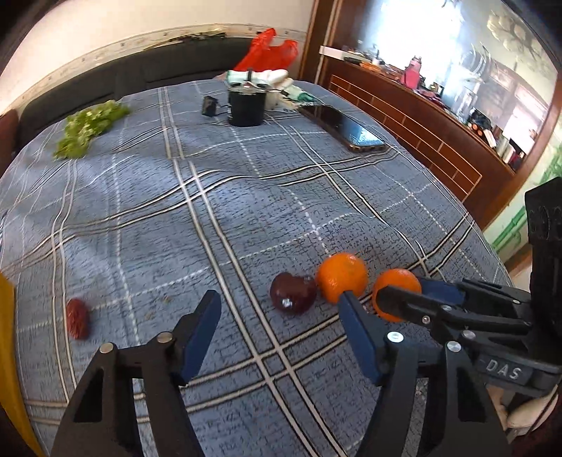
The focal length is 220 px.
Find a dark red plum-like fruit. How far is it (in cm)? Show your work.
Location: (293, 294)
Edges: (269, 290), (316, 298)
Apparent size = √((316 − 269)² + (298 − 290)²) = 48 px
True size ≈ 3.0 cm
Depth = focal length × true size / apparent size = 220 × 3.0 / 48 = 13.8 cm
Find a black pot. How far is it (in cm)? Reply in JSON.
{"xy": [246, 105], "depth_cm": 26.1}
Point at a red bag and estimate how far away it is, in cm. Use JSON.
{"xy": [267, 51], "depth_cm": 74.3}
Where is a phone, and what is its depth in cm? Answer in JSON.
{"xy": [346, 128], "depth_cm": 30.3}
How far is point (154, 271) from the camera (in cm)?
13.8
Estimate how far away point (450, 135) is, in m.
0.559
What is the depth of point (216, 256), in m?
0.154
